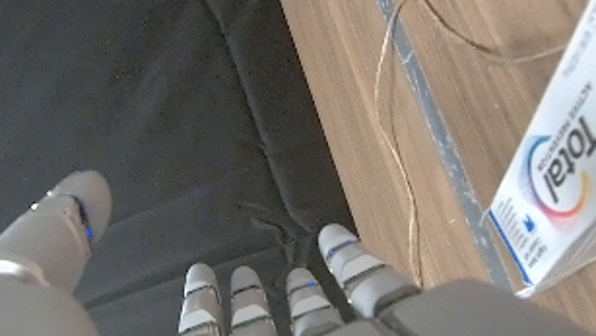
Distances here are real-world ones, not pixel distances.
Distance from the spot at 536,37 to the spot at 356,144? Answer in a sentence. I'd say 26.5 cm.
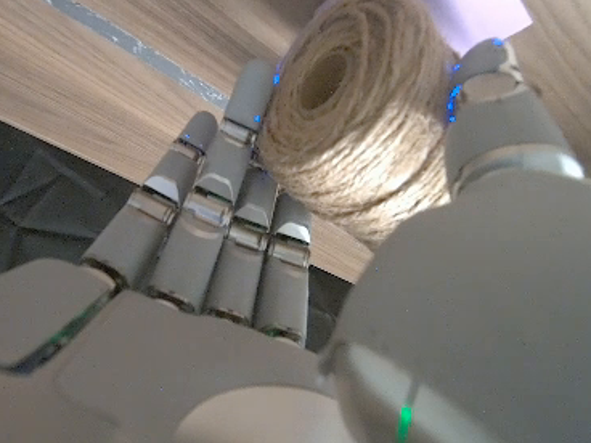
Distance from the spot at 36,47 to the spot at 203,377? Answer in a sentence. I'd say 32.6 cm.
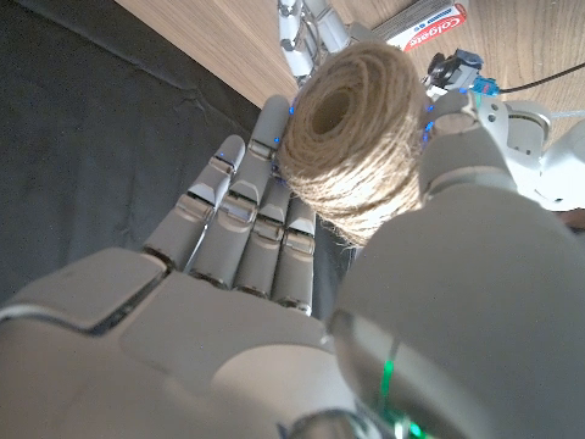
Distance from the spot at 365,48 to the spot at 14,293? Answer in a sentence. I'd say 55.9 cm.
